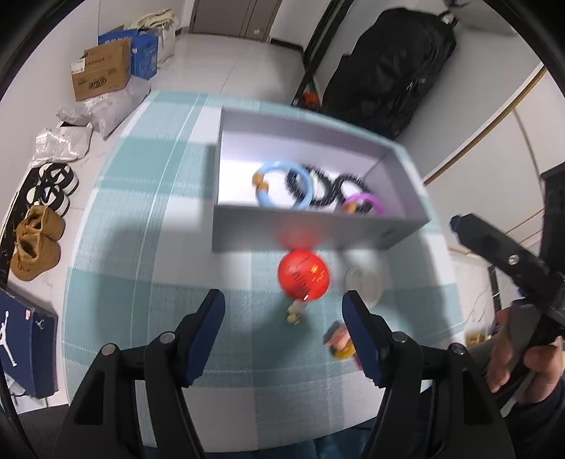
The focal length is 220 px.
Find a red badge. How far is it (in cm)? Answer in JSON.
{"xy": [303, 273], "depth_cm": 16.7}
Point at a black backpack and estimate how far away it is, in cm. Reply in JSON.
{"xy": [377, 87], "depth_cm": 34.9}
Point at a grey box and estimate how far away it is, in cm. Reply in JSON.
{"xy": [251, 139], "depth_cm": 17.7}
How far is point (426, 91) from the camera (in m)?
0.316
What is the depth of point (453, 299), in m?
0.222
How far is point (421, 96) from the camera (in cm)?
33.1
